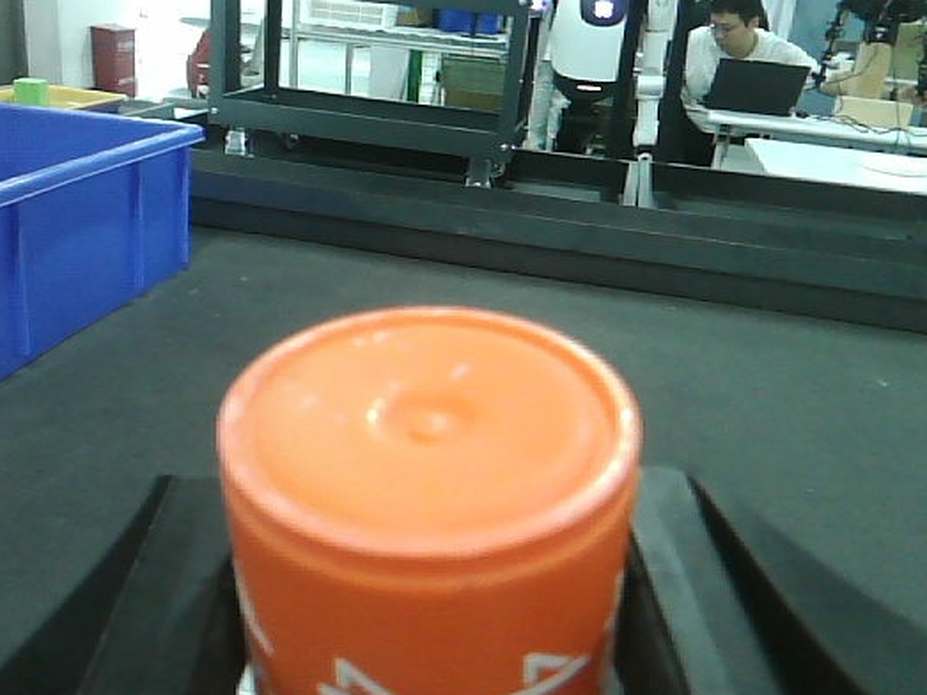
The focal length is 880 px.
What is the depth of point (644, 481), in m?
0.105
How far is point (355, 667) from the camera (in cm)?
8.2
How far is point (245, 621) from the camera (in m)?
0.092
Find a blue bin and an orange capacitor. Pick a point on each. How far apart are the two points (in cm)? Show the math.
Blue bin: pixel (11, 222), depth ≈ 73.4 cm
Orange capacitor: pixel (431, 461), depth ≈ 8.6 cm
Gap across the image ≈ 34.9 cm
Depth gap = 73.4 − 8.6 = 64.8 cm
Straight-line distance = √(gap across the image² + depth gap²) = √(34.9² + 64.8²) = 73.6 cm
